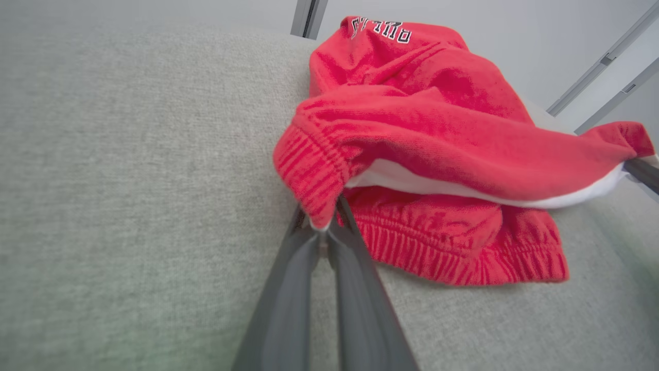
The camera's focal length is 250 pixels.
Calculate the distance from the point at (215, 26) to the point at (253, 20). Give it in inches. Digits only.

15

Could you check which is nearer to the camera, the point at (250, 46) or the point at (149, 323)?

point at (149, 323)

Which is farther away in this picture, the point at (418, 343) or the point at (253, 20)?

point at (253, 20)

Quick one: depth of the point at (215, 26)? Give it in inches. Digits only.

9

how far away is the point at (426, 323) from the point at (475, 353)
Give it in inches. Digits only.

1

what is distance of the point at (426, 323) to the camera
Give it in inches. Digits only.

4

The point at (475, 353) — depth? Give it in inches. Digits only.

4

